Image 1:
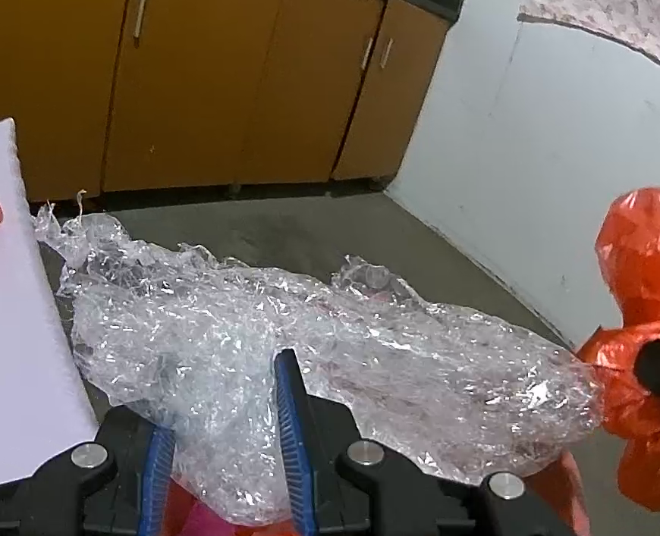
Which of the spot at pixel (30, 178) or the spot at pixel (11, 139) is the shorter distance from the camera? The spot at pixel (11, 139).
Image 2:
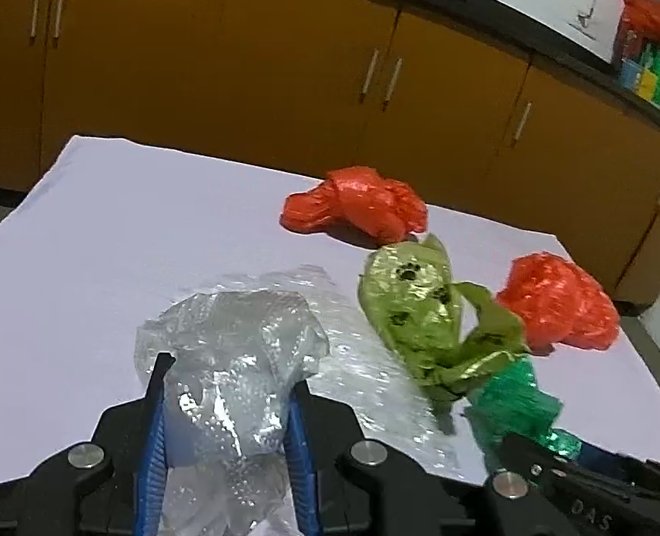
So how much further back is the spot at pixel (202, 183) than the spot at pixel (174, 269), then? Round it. 0.11 m.
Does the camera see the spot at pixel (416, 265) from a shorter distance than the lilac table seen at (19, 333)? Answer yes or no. No.
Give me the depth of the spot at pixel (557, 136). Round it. 1.16 m.
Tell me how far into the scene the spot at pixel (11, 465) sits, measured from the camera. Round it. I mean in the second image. 0.15 m.
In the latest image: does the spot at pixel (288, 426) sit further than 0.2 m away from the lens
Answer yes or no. No.
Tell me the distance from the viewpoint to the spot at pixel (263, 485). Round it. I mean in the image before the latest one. 0.10 m.
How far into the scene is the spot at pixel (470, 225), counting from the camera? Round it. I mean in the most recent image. 0.52 m.
